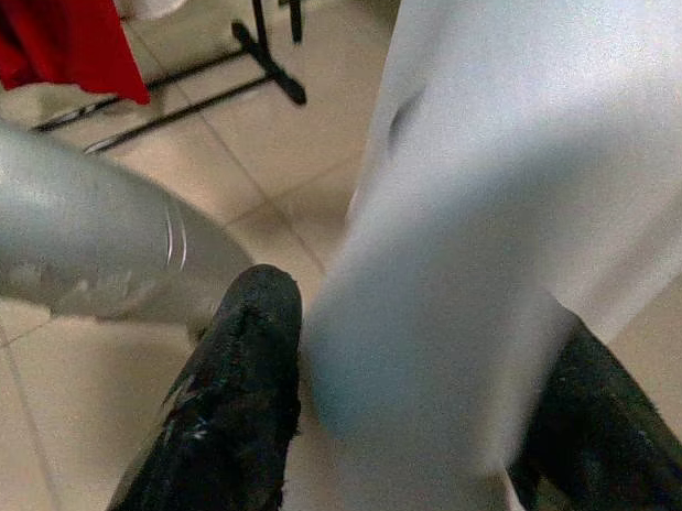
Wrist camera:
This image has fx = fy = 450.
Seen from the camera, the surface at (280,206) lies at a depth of 933 millimeters.
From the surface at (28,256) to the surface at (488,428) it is 250 millimeters.
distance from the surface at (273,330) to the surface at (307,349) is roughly 10 millimeters
